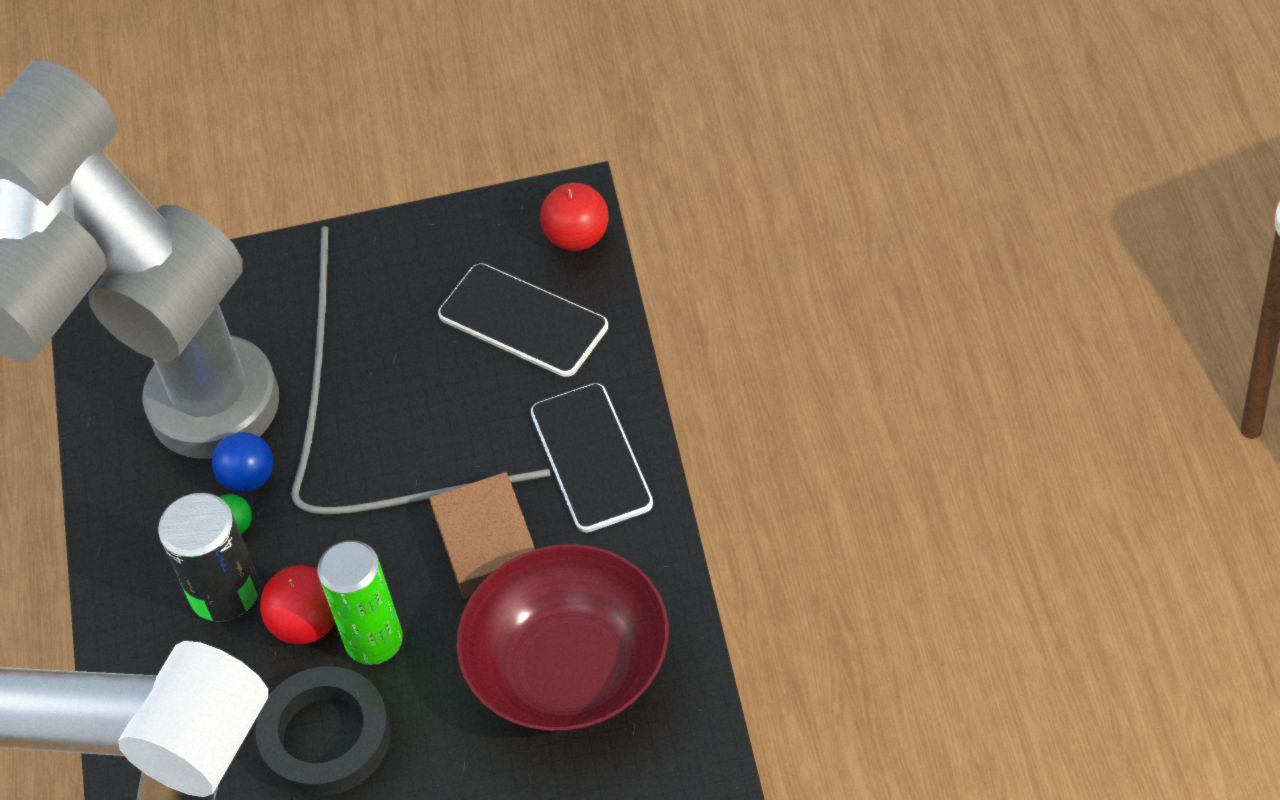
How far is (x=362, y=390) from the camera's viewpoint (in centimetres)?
247.8

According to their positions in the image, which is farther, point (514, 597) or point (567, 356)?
point (567, 356)

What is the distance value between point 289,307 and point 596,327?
31.2cm

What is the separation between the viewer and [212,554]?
7.386 ft

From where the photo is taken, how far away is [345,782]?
87.41 inches

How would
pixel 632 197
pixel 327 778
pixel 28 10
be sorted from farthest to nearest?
1. pixel 28 10
2. pixel 632 197
3. pixel 327 778

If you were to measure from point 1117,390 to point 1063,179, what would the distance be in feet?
1.227

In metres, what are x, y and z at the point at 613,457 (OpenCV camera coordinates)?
(-0.025, 0.054, 2.397)

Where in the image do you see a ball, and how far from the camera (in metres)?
(242, 462), 2.379 metres

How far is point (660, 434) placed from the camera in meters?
2.417

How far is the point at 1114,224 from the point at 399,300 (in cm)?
141.7

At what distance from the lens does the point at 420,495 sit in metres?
2.394

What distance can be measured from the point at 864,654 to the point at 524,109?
1060 millimetres

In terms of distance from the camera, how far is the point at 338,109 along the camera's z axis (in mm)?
3876

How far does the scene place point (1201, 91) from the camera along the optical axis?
3742 mm

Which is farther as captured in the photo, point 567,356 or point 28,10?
point 28,10

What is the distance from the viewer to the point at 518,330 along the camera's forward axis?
2492 mm

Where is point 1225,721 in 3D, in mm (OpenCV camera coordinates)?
(721, 396, 3160)
